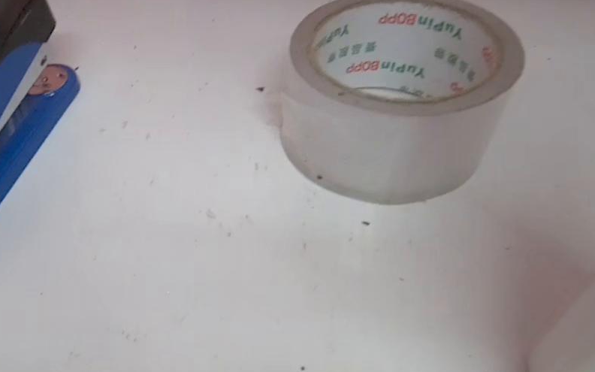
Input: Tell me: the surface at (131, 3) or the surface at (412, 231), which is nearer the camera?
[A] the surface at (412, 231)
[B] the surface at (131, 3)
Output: [A] the surface at (412, 231)
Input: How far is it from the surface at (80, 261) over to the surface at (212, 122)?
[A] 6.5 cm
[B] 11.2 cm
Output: [B] 11.2 cm
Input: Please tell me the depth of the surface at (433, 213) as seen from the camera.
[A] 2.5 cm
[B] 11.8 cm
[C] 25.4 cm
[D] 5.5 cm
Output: [C] 25.4 cm
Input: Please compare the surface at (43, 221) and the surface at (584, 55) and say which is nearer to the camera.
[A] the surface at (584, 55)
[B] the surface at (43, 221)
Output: [B] the surface at (43, 221)
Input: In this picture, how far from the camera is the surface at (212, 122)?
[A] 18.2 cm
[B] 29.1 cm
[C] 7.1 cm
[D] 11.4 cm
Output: [B] 29.1 cm
